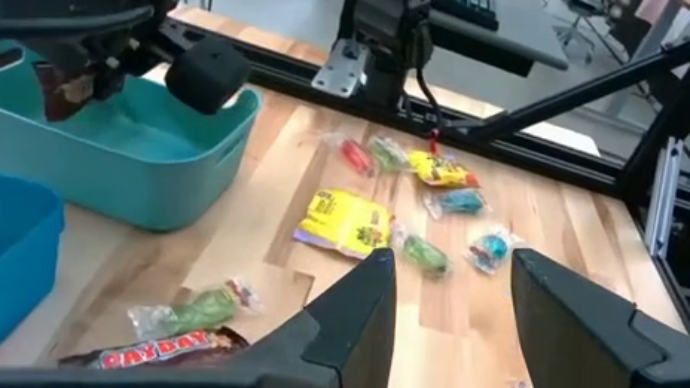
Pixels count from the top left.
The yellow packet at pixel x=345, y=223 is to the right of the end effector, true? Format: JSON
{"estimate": false}
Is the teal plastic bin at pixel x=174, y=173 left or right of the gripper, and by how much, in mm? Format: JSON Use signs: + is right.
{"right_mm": -172}
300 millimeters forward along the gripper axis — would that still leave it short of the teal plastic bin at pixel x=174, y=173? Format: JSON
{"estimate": false}
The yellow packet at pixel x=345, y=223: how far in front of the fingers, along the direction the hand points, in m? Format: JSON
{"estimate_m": 0.298}
